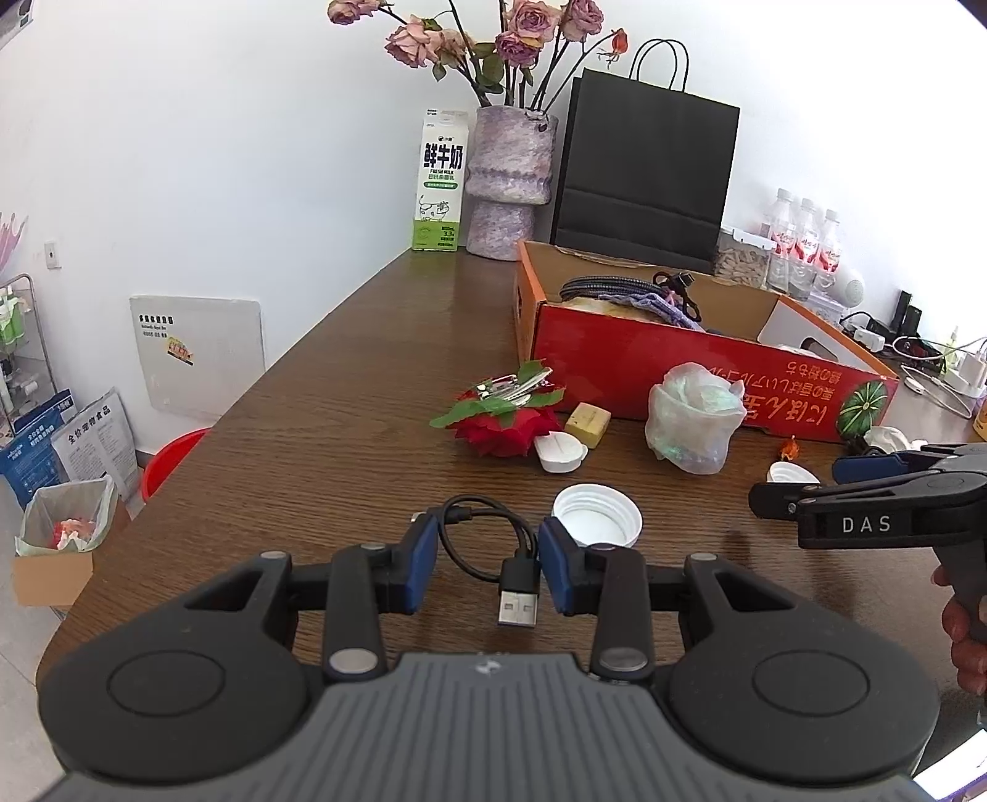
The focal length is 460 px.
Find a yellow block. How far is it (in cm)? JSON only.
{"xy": [587, 424], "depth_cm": 27.0}
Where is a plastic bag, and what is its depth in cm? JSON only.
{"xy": [694, 410], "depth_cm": 23.1}
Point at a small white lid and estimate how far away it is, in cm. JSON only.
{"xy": [598, 513], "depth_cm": 20.2}
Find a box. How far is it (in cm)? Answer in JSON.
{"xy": [447, 129], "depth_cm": 60.7}
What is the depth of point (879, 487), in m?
0.138
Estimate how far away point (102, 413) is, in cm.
97.3
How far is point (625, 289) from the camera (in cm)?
32.0
